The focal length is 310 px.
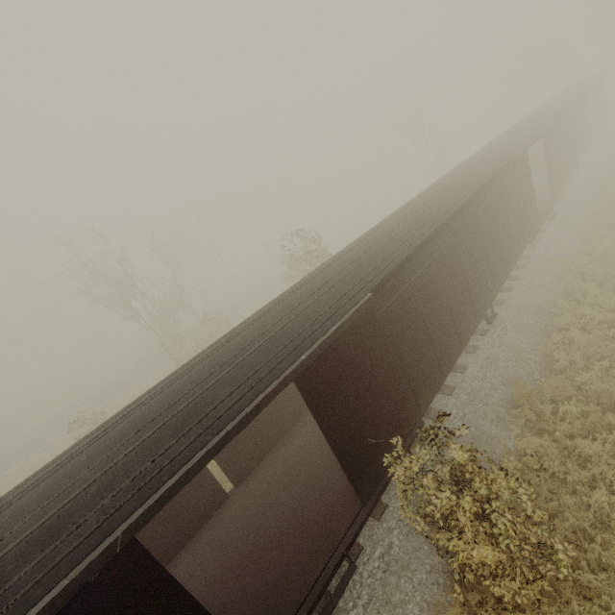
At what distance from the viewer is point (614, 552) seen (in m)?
5.51

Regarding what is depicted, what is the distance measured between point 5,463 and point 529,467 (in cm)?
3034

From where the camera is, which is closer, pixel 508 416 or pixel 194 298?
pixel 508 416

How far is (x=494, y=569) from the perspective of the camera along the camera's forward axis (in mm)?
4789

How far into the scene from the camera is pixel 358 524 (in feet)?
19.3

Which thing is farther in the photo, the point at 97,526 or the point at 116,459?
the point at 116,459

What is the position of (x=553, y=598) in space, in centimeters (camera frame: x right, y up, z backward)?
(427, -505, -534)

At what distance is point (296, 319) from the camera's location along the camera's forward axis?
20.4 ft

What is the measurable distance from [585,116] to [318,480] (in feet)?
101

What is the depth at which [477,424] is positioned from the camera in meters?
8.27

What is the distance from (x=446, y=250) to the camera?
28.0ft

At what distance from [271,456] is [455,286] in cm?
709

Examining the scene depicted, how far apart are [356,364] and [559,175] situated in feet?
62.2

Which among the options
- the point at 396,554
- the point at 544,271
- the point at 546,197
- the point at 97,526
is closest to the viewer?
the point at 97,526

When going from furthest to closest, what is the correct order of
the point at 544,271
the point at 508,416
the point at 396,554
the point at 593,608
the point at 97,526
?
the point at 544,271, the point at 508,416, the point at 396,554, the point at 593,608, the point at 97,526

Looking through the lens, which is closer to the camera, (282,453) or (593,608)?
(593,608)

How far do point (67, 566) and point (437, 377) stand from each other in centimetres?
775

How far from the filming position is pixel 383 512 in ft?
23.4

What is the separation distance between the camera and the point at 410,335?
7.34 meters

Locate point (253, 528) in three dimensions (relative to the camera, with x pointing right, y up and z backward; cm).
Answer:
(-120, -487, -680)
